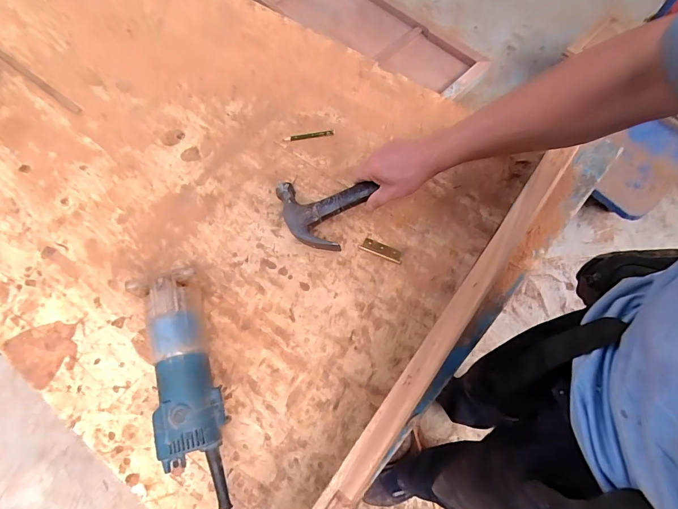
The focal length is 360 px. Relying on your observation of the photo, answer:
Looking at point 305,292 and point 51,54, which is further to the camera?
point 51,54

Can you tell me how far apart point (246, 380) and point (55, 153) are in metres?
0.538

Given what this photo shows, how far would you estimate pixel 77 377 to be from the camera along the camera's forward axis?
0.503m

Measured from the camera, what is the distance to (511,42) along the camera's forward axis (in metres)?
1.694

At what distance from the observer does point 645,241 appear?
4.413 feet

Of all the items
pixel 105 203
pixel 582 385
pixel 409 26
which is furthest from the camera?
pixel 409 26

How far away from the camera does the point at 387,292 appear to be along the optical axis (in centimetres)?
54.6

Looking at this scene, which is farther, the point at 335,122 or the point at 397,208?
the point at 335,122

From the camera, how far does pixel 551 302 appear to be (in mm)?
1256

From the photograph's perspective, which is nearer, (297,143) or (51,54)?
(297,143)

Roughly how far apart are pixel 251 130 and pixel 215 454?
0.514 m

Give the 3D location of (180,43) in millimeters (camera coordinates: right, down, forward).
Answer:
(-321, -427, 734)

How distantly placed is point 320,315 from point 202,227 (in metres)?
0.243

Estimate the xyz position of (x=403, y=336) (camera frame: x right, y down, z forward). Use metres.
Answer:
(0.093, 0.118, 0.521)

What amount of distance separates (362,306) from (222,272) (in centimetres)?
22.0

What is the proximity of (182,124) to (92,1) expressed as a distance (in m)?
0.402

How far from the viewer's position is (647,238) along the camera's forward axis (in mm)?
1346

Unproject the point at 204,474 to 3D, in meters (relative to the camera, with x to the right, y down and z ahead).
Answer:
(-0.171, 0.280, 0.460)

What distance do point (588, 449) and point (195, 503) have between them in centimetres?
44.3

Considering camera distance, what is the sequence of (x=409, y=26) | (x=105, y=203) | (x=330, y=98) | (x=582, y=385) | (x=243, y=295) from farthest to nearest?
1. (x=409, y=26)
2. (x=330, y=98)
3. (x=105, y=203)
4. (x=243, y=295)
5. (x=582, y=385)

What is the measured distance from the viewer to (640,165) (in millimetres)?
1216

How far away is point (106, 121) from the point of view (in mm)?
672

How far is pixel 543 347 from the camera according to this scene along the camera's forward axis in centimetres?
41.3
